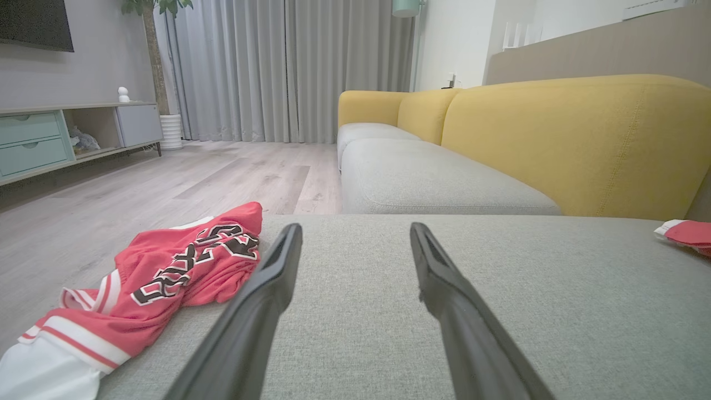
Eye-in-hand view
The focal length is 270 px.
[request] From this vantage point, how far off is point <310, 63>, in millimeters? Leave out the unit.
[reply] 3404
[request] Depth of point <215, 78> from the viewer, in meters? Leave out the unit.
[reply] 3.375
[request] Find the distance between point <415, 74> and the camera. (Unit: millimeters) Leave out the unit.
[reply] 3294
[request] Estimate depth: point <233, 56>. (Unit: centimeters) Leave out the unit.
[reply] 329.7
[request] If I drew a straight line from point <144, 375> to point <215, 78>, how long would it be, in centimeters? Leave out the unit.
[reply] 399.6
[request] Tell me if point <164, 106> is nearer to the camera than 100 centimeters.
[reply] No
